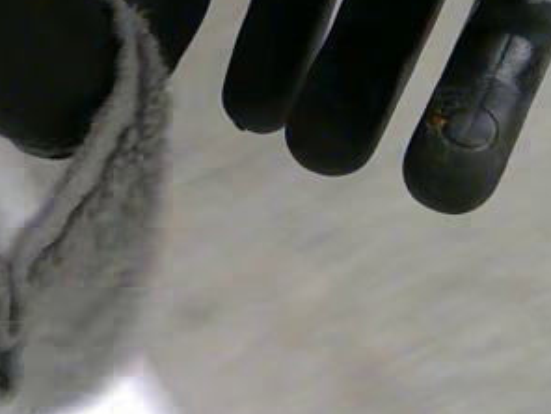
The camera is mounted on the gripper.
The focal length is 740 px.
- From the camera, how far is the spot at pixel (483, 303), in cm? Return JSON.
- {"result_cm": 55.5}
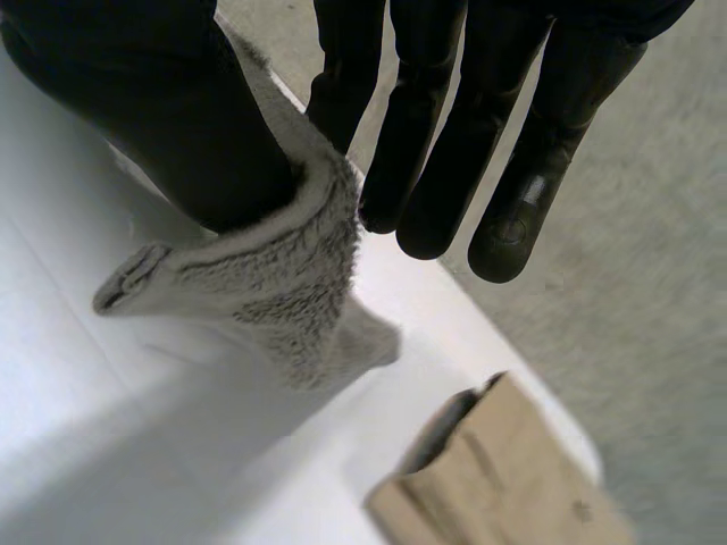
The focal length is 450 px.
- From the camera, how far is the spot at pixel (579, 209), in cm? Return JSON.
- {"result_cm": 62.1}
